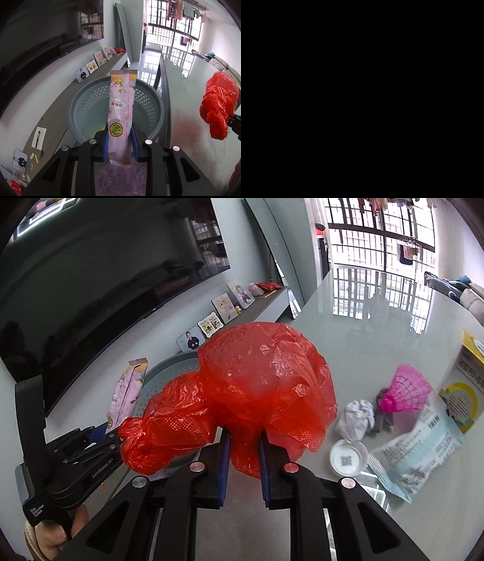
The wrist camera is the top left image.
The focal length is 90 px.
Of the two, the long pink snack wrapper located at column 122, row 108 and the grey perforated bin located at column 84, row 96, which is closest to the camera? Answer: The long pink snack wrapper
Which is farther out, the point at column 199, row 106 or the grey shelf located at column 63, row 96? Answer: The grey shelf located at column 63, row 96
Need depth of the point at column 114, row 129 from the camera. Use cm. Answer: 9.5 cm
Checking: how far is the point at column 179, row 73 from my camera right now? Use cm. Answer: 32.0 cm
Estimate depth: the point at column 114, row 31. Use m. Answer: 1.443 m
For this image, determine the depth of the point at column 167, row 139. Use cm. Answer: 15.1 cm
